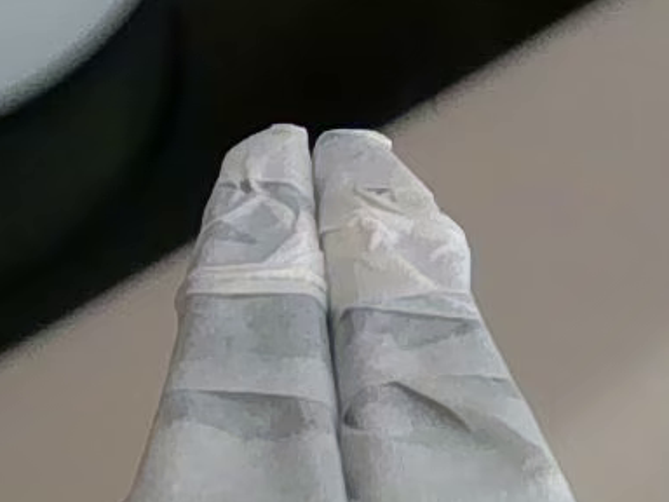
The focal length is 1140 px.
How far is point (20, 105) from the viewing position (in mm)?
435

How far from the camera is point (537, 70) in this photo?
1.594 ft

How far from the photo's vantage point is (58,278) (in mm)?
397

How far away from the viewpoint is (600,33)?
19.82 inches

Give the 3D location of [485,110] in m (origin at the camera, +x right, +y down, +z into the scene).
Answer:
(0.058, -0.057, 0.469)

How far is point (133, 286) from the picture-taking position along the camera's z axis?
15.97 inches

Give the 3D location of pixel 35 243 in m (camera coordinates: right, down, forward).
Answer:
(-0.110, -0.003, 0.405)

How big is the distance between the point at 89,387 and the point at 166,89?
133 mm

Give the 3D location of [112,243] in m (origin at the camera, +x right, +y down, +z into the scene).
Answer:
(-0.083, -0.003, 0.409)

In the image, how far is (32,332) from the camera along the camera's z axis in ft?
1.258

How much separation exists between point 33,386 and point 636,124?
0.264m

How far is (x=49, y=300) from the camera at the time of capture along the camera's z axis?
39.1cm

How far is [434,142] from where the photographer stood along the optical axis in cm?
45.4

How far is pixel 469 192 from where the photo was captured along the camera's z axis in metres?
0.443
